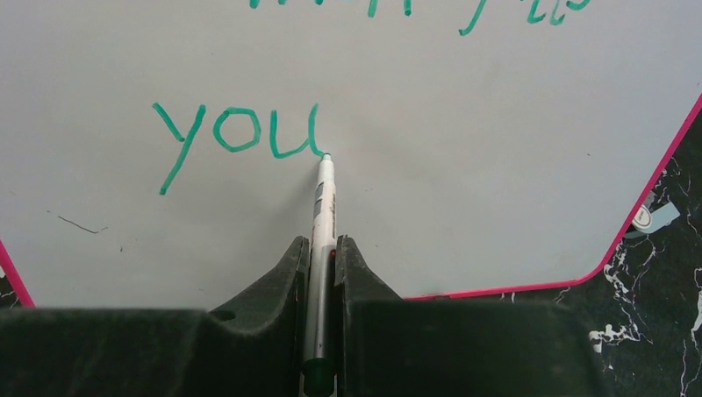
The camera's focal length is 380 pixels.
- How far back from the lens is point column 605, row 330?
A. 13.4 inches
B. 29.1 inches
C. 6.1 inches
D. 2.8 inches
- A
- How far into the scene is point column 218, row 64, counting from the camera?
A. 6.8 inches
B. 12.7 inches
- A
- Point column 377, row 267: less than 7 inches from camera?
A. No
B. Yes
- A
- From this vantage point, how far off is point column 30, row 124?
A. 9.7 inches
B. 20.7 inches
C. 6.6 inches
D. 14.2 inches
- C
